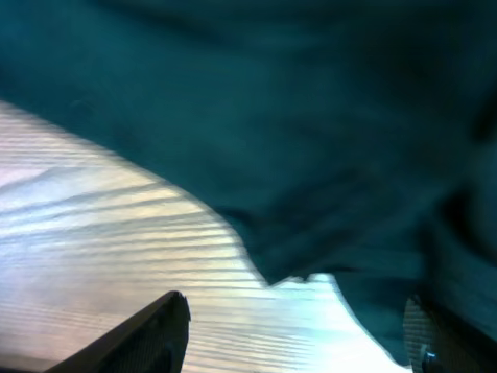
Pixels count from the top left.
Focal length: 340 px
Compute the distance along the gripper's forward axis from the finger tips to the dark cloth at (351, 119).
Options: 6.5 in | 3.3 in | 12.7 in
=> 3.3 in
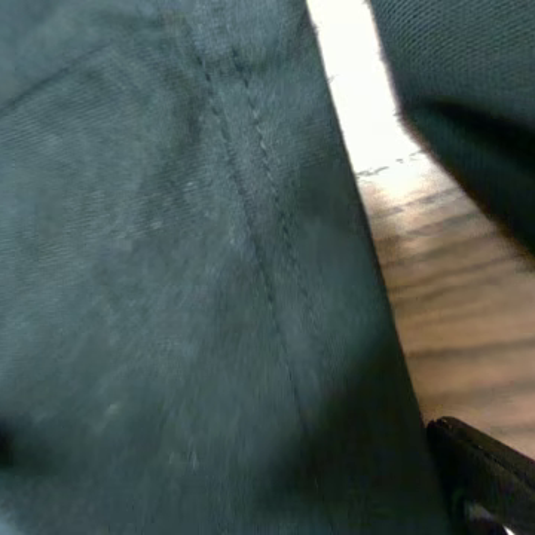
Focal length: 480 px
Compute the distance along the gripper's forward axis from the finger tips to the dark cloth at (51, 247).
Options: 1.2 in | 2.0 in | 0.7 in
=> 1.2 in
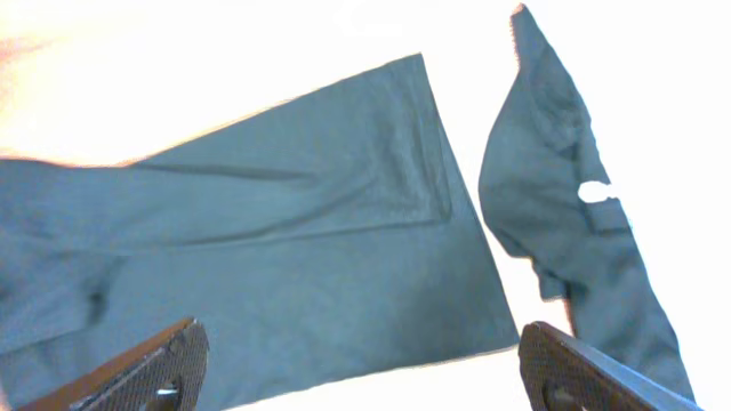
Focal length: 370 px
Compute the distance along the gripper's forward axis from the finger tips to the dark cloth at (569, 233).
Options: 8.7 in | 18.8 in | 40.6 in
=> 8.7 in
